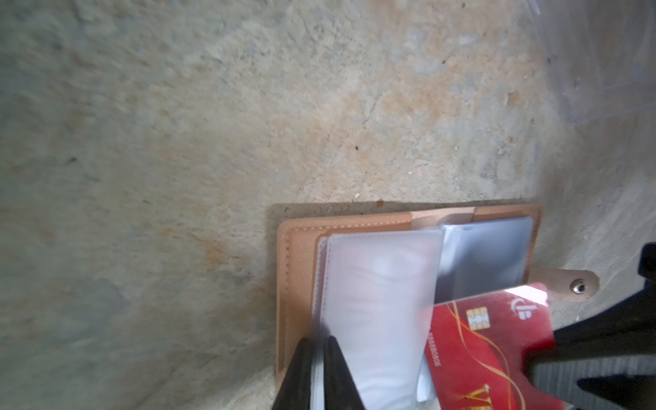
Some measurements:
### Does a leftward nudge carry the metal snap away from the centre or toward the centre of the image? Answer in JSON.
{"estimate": "toward the centre"}

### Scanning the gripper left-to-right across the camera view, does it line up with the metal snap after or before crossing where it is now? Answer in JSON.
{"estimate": "after"}

